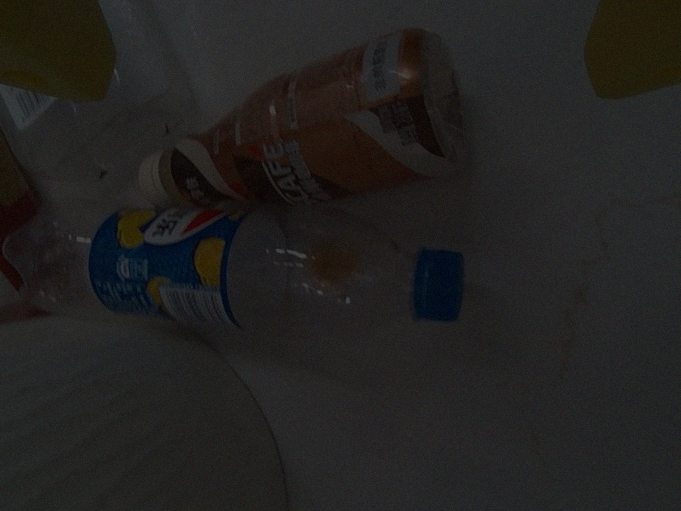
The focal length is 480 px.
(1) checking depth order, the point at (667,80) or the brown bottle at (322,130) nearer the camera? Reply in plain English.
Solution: The point at (667,80) sits closer.
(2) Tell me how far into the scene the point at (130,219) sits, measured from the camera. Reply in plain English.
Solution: Estimated at 23.4 cm.
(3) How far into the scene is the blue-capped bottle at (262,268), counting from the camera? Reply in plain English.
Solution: 20.7 cm, roughly.
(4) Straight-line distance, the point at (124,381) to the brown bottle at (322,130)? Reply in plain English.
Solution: Close to 14.9 cm.
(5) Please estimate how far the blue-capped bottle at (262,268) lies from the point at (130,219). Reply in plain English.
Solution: Just about 7.7 cm.
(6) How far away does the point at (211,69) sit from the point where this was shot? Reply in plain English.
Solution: It's about 26.0 cm away.
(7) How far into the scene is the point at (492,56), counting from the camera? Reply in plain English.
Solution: It's 20.9 cm away.
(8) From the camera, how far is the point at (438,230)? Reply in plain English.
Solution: Close to 22.7 cm.
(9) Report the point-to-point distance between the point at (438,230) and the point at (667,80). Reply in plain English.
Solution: roughly 14.8 cm
